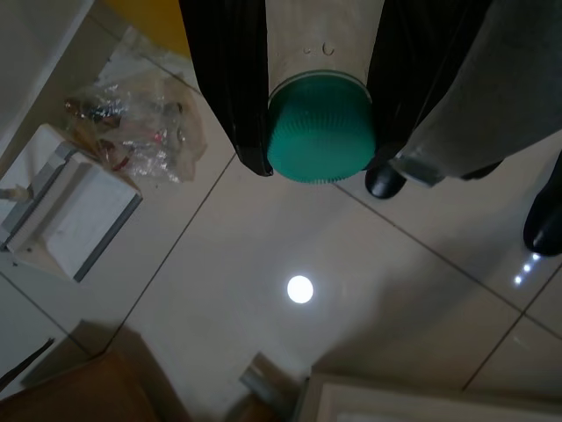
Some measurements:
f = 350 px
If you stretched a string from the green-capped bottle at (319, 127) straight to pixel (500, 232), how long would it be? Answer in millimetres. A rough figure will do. ~611 mm
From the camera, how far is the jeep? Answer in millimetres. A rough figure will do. not visible
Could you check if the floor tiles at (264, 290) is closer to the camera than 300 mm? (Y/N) N
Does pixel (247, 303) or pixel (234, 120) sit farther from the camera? pixel (247, 303)
